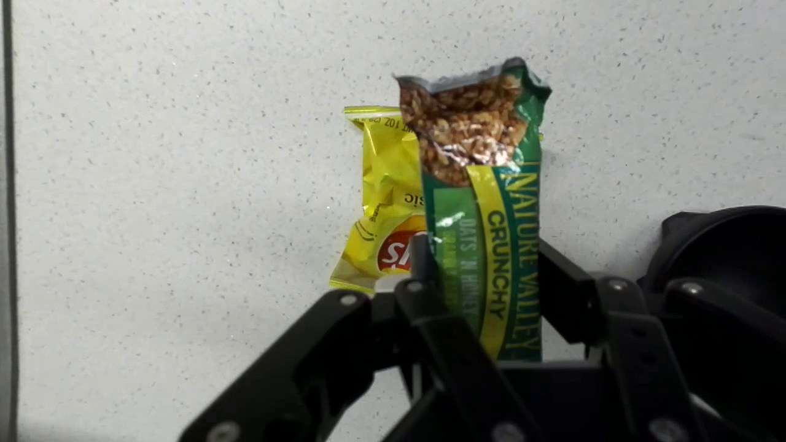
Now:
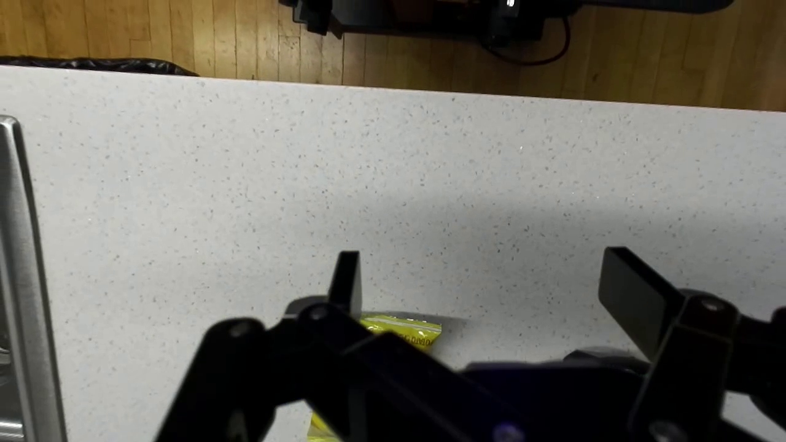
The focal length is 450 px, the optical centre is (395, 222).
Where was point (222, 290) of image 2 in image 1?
[251, 69]
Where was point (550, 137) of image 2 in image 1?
out of view
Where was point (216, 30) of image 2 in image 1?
out of view
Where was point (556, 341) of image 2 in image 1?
[658, 198]
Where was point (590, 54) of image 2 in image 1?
out of view
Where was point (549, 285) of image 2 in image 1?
[670, 120]
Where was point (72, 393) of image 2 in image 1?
[30, 188]
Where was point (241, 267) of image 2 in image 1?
[281, 40]
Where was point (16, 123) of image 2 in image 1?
out of view
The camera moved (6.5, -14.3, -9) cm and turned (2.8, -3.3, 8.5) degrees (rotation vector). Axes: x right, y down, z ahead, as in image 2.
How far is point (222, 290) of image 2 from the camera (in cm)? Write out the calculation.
In image 1: (251, 69)
Lens distortion: small
Without the rotation = (251, 69) rotated by (-2.8, 3.3, -8.5) degrees = (262, 116)
Parallax in y = 116 - 290 = -174 px
Pixels from centre = 116 - 222 = -106 px
Depth = (focal length * move down - pixels from centre * move ahead) / parallax = (450 * (-14.3) - (-106) * (-9)) / (-174) = (-6435 - 954) / (-174) = -7389 / (-174) = 42.5 cm
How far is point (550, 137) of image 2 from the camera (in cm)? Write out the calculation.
In image 1: out of view, so can't triangulate
Depth: about 37.4 cm
